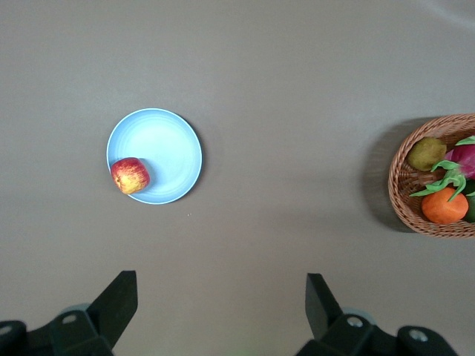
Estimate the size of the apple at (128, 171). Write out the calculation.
Actual size ≈ 7.0 cm
Edges: (122, 159), (138, 190)
Size in pixels = √((138 - 122)² + (190 - 159)²) = 35 px
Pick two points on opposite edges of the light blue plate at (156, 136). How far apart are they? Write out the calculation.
Actual size ≈ 19.9 cm
Edges: (125, 117), (185, 193)
Size in pixels = √((185 - 125)² + (193 - 117)²) = 97 px
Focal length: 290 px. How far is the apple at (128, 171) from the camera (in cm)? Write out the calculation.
Distance from the camera = focal length · actual size / size in pixels = 290 · 7.0 / 35 = 58.0 cm
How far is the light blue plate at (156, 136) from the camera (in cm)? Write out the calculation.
Distance from the camera = focal length · actual size / size in pixels = 290 · 19.9 / 97 = 59.5 cm
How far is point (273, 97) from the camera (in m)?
0.596
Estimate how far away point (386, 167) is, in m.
0.612
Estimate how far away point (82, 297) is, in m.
0.661
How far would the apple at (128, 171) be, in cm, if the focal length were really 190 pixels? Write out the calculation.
Distance from the camera = focal length · actual size / size in pixels = 190 · 7.0 / 35 = 38.0 cm
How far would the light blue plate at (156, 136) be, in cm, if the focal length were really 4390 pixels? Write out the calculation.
Distance from the camera = focal length · actual size / size in pixels = 4390 · 19.9 / 97 = 900.6 cm
